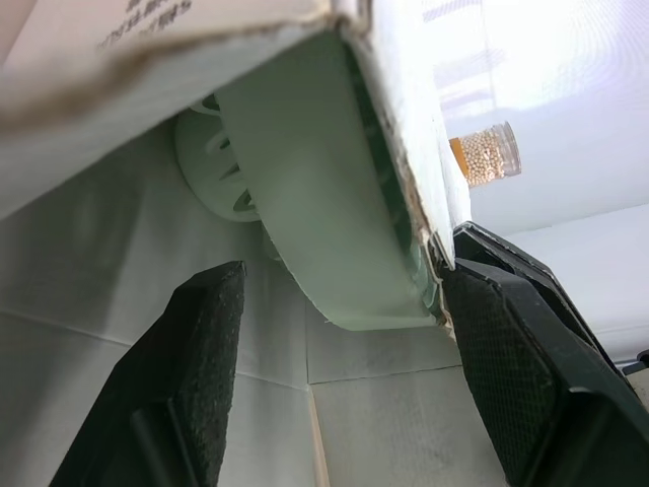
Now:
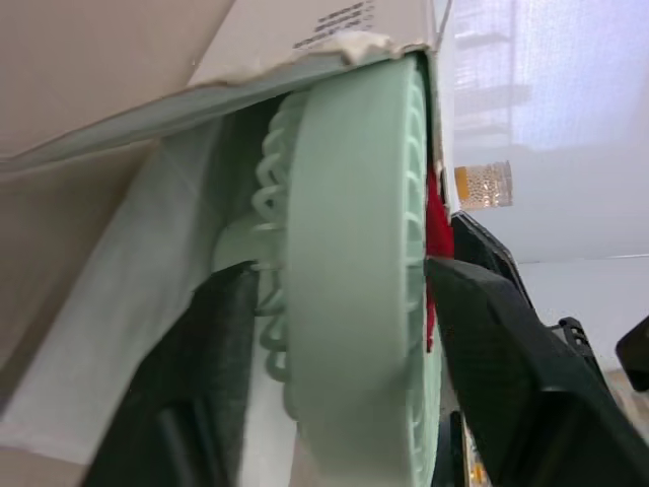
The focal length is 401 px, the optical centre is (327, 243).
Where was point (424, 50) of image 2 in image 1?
moved
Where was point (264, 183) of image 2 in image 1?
moved
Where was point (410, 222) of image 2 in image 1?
moved
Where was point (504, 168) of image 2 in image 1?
[504, 131]
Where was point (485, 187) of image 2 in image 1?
[486, 157]
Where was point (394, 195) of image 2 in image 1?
moved
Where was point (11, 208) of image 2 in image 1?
out of view
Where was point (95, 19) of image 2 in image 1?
out of view
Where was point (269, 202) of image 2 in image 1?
moved
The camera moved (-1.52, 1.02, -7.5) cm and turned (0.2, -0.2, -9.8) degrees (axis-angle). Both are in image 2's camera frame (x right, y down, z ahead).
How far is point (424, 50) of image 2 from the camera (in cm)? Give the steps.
In image 1: it moved, so can't triangulate
Depth by eye: about 8.5 cm
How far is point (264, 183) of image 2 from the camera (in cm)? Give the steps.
In image 1: it moved, so can't triangulate
Depth by eye: about 9.1 cm
